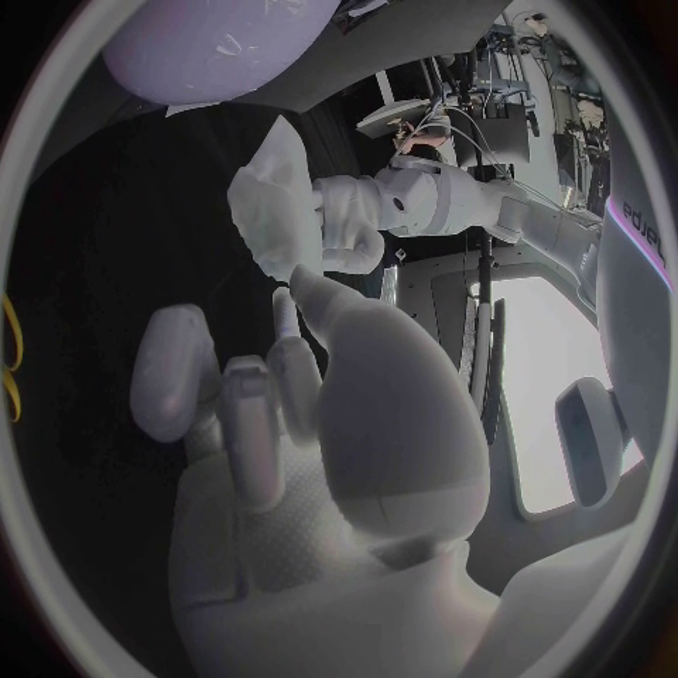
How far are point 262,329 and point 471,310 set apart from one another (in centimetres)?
77.2

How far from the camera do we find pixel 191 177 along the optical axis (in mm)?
445

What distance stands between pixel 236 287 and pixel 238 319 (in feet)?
0.315

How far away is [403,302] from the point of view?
7.949ft

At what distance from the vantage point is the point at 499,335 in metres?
0.440

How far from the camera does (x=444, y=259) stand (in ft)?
8.742

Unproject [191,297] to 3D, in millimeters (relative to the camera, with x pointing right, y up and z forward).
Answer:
(-430, 100, 478)

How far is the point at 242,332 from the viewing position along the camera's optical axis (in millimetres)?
645

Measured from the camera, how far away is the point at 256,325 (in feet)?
2.332

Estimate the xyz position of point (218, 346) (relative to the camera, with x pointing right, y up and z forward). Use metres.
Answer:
(-0.360, -0.021, 0.532)

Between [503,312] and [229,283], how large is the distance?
91.1 cm

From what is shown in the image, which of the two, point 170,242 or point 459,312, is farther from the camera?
point 459,312

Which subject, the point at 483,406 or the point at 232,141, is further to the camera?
the point at 232,141

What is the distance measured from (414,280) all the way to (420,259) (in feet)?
1.755

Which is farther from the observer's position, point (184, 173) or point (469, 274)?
point (469, 274)

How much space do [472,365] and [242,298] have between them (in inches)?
31.19

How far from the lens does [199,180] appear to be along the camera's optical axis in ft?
1.562

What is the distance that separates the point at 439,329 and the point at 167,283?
7.353 feet

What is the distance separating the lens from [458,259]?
251.6 cm

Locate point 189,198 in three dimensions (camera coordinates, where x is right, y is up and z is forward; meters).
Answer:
(-0.468, 0.366, 0.451)

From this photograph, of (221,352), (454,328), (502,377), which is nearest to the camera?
(502,377)

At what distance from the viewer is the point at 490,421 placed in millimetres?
379

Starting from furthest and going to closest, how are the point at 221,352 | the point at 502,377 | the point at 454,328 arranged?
the point at 454,328 > the point at 221,352 > the point at 502,377
